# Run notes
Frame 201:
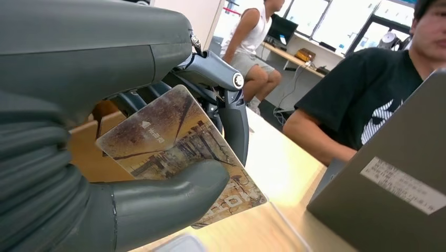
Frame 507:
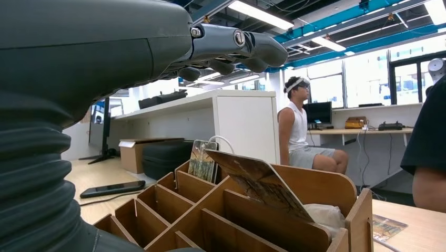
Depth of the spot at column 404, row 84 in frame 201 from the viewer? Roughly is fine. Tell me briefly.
Roughly 64cm.

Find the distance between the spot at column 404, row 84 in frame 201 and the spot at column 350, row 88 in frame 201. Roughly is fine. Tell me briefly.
Approximately 15cm.

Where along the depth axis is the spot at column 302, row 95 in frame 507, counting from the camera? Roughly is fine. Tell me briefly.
Maybe 220cm.

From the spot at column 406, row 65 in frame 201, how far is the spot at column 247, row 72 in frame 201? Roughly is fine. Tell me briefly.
Just about 145cm.

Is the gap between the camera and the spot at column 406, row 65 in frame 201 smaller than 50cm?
Nope.

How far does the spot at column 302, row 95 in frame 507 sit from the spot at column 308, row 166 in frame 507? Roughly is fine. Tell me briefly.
Straight line: 71cm.

